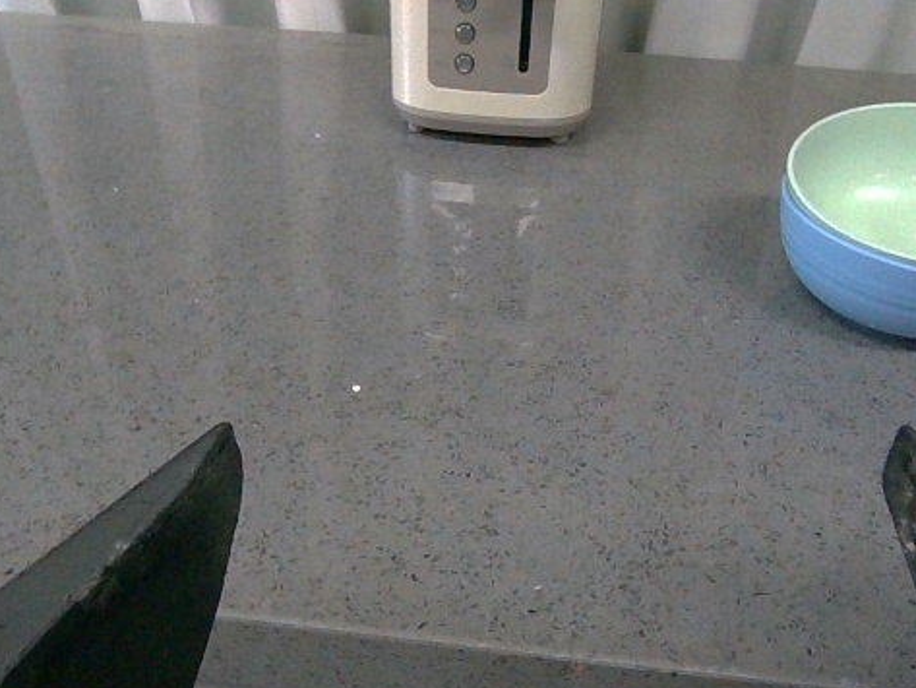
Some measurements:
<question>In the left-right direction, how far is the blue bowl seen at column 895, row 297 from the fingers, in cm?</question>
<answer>18.2 to the right</answer>
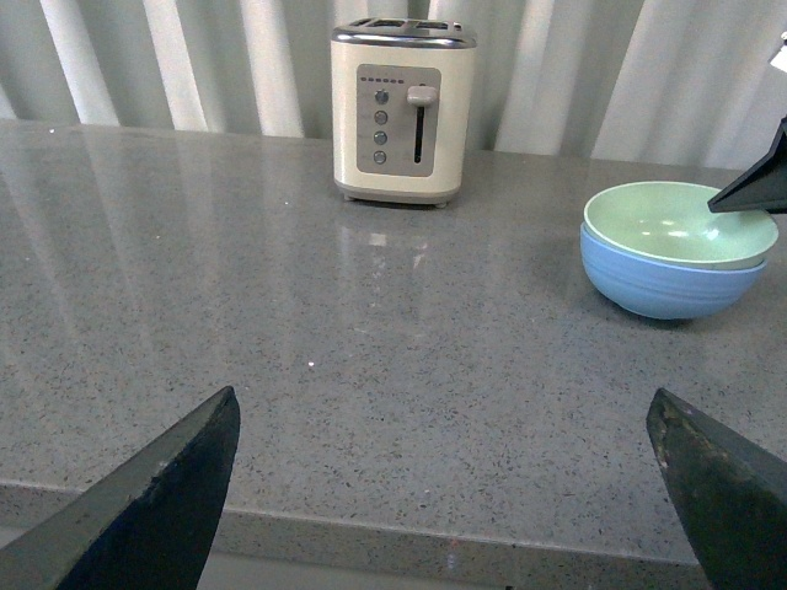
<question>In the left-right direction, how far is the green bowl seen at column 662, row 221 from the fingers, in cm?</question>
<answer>22.9 to the right</answer>
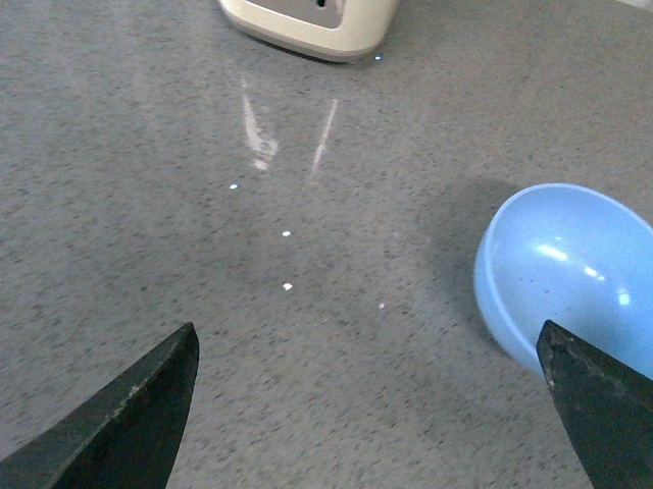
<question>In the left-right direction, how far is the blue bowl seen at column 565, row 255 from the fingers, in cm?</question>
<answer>16.6 to the right</answer>
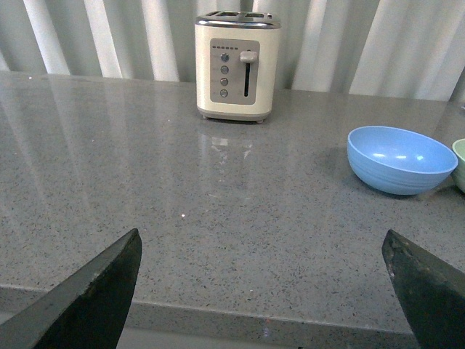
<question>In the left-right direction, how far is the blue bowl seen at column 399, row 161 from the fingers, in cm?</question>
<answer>24.1 to the right</answer>
